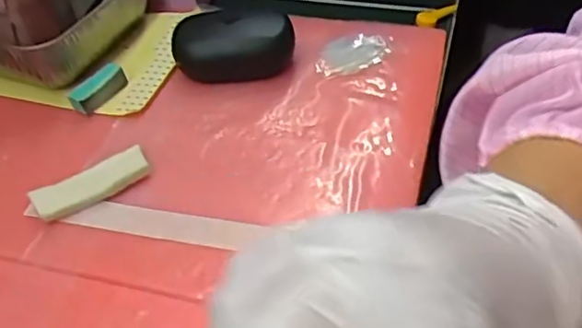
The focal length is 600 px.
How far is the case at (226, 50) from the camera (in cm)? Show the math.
Edge pixels: (171, 45), (294, 45)
True size ≈ 8.6 cm
Size in the image = 294 − 171 = 123 px
Depth = focal length × true size / size in the image = 600 × 8.6 / 123 = 42.0 cm
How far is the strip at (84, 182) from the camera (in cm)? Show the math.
Edge pixels: (34, 210), (147, 160)
True size ≈ 7.3 cm
Size in the image = √((147 − 34)² + (210 − 160)²) = 124 px
Depth = focal length × true size / size in the image = 600 × 7.3 / 124 = 35.3 cm
